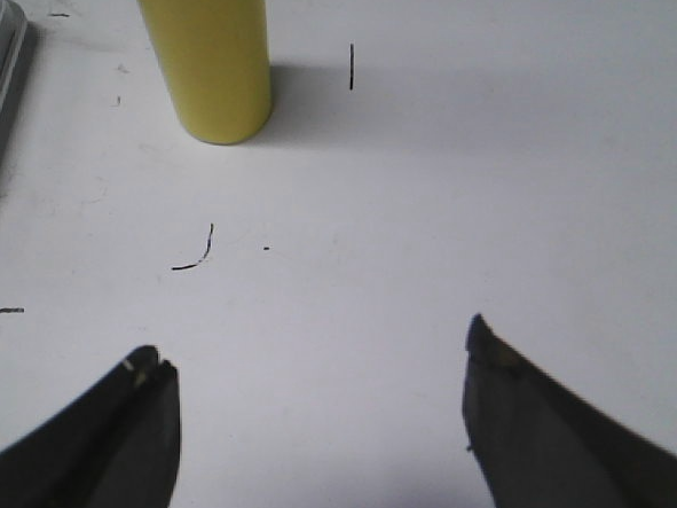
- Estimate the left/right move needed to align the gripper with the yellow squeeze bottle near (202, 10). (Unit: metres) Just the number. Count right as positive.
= -0.053
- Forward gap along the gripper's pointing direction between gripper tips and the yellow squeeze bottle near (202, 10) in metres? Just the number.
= 0.180
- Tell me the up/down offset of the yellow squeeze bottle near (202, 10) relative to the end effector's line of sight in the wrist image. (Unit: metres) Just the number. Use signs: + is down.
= -0.073
